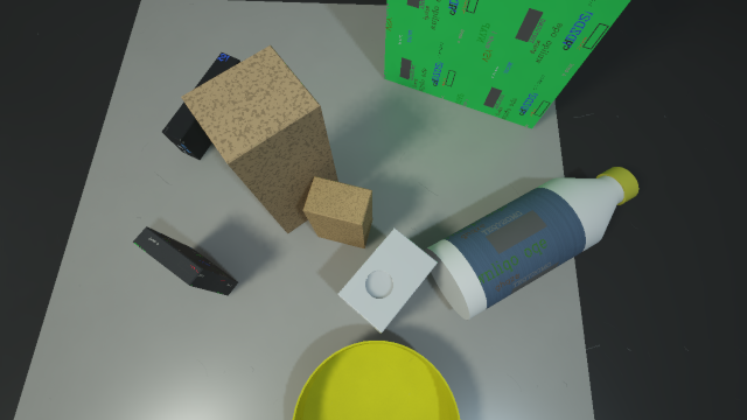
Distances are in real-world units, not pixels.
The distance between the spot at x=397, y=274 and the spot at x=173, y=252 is 15.5 cm.
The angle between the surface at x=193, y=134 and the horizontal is 89°.
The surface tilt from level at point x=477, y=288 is 28°.
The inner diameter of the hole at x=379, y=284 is 1.9 cm.
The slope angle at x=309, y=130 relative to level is 90°.
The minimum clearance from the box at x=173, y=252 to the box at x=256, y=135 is 5.8 cm.
